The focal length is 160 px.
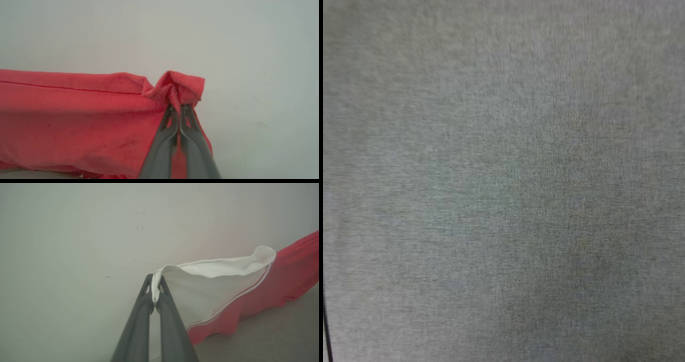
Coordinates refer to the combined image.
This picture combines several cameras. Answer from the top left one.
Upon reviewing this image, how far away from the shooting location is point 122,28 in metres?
0.263

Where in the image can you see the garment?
(66, 119)

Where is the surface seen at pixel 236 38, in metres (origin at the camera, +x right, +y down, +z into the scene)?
(0.117, -0.078, 0.234)

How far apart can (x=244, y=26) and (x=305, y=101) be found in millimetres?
174

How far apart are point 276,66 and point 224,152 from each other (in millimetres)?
196

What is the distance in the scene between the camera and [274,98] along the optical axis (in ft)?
0.842

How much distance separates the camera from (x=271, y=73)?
0.243 metres

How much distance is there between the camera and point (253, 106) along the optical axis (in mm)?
270

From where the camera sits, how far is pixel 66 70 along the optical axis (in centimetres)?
31.2

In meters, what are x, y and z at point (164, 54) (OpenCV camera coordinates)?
(0.008, -0.057, 0.266)

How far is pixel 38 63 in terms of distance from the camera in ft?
1.042

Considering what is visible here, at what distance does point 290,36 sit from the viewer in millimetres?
217

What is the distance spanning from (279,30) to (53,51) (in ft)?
1.219

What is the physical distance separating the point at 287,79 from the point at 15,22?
46.9cm

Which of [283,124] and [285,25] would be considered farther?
[283,124]

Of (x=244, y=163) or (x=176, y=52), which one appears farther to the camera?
(x=244, y=163)

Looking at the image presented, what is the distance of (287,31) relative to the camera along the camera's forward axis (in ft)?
0.706
